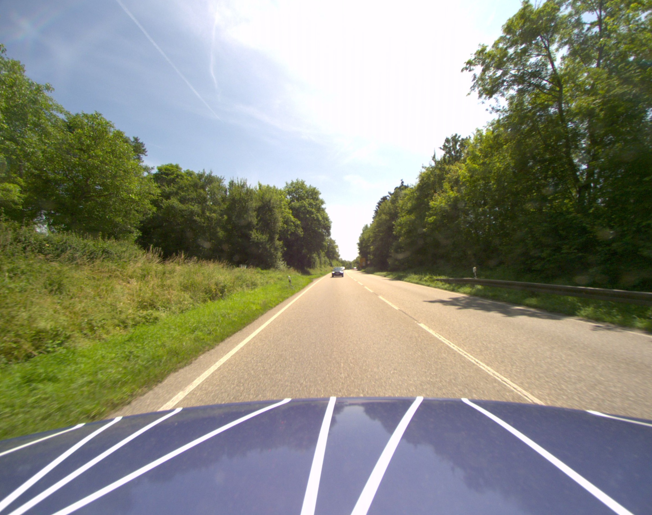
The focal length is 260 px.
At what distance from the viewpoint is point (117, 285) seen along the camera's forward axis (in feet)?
31.6

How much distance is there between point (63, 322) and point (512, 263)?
21055mm

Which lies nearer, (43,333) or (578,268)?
(43,333)

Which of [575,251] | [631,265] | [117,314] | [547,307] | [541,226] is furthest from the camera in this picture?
[541,226]

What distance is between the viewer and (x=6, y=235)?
1232 centimetres

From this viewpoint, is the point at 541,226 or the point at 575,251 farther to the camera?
the point at 541,226

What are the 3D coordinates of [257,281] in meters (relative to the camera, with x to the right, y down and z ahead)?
(-4.70, 1.67, 17.74)

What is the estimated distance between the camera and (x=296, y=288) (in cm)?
1761

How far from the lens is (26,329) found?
196 inches

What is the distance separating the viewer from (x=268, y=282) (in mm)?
21096

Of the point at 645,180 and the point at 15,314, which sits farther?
the point at 645,180

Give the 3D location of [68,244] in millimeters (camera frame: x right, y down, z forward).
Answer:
(-14140, -672, 14602)

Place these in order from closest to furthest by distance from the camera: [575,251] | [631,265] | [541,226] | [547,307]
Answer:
[547,307] → [631,265] → [575,251] → [541,226]

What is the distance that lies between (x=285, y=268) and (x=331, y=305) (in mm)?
28747

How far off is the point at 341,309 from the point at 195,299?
606 centimetres

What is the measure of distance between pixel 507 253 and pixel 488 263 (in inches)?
160

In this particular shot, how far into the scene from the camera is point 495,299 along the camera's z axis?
1040cm

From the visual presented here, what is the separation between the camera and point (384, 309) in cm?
916

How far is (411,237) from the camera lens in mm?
32120

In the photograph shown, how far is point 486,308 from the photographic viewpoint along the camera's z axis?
9.07 meters

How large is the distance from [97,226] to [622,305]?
28769 millimetres

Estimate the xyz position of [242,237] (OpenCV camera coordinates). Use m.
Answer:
(-10.27, -2.38, 32.09)

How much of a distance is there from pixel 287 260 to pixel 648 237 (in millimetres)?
41723
